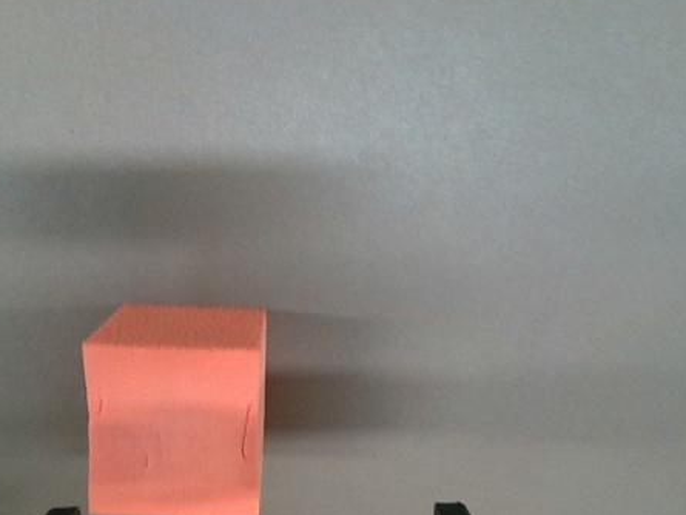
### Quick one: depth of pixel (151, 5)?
0.22 m

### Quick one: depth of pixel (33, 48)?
0.22 m

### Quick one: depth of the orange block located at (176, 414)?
0.19 m

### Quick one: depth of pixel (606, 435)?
0.27 m

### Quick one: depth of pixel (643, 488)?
0.28 m

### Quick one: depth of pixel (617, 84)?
0.24 m

